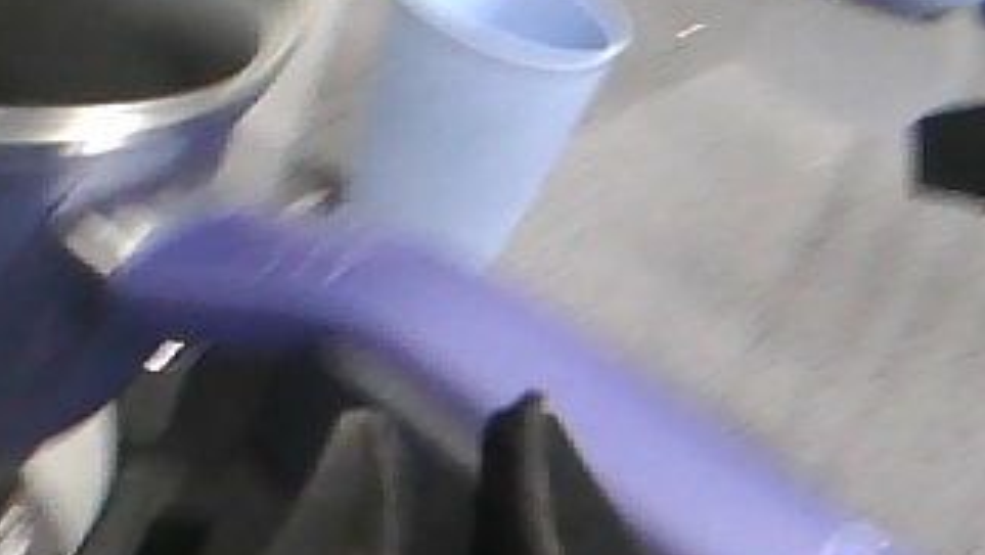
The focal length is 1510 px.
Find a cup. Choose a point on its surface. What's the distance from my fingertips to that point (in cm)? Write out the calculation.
Where the fingertips would meet: pixel (447, 522), depth: about 11.6 cm
Cup: pixel (434, 145), depth: about 48.6 cm
Ahead = object depth - fingertip depth = 48.6 - 11.6 = 37.0 cm
Right of the fingertips: about -0.6 cm
Down from the fingertips: about -1.6 cm
Straight-line distance = sqrt(ahead^2 + right^2 + down^2) = sqrt(37.0^2 + (-0.6)^2 + (-1.6)^2) = 37.0 cm
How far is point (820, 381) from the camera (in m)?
0.566
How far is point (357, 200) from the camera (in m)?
0.524
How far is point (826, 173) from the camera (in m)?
0.712
